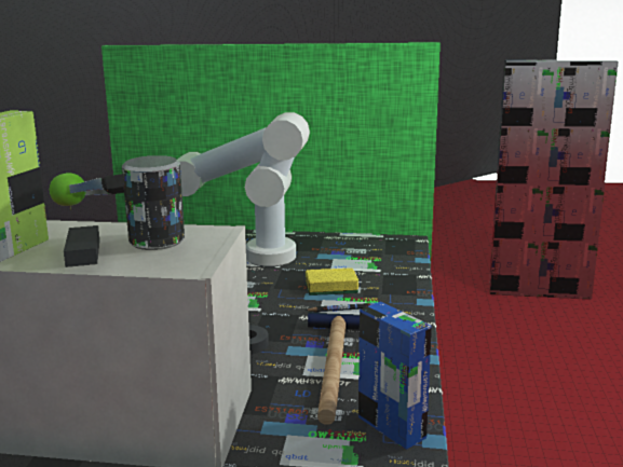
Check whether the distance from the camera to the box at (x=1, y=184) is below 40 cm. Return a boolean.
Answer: False
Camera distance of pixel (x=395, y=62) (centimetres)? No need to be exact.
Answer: 159 cm.
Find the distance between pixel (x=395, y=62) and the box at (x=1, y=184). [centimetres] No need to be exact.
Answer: 99 cm.
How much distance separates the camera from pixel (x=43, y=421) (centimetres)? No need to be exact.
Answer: 90 cm.
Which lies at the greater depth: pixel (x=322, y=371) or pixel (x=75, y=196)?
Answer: Pixel (x=75, y=196).
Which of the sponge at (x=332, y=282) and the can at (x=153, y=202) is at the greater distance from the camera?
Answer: The sponge.
